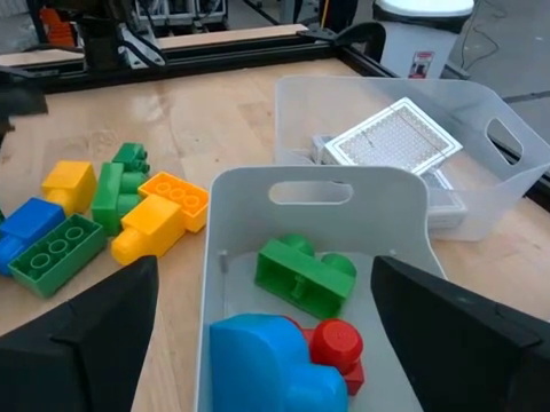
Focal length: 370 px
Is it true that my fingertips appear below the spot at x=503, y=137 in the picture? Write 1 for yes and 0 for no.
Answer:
1
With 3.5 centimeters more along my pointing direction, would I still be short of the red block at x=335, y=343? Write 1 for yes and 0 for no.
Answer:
1
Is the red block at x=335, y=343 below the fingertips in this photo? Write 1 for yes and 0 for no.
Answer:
1
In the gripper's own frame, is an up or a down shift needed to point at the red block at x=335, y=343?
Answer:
down
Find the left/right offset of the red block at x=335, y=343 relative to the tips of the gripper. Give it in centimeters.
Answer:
right: 4.3
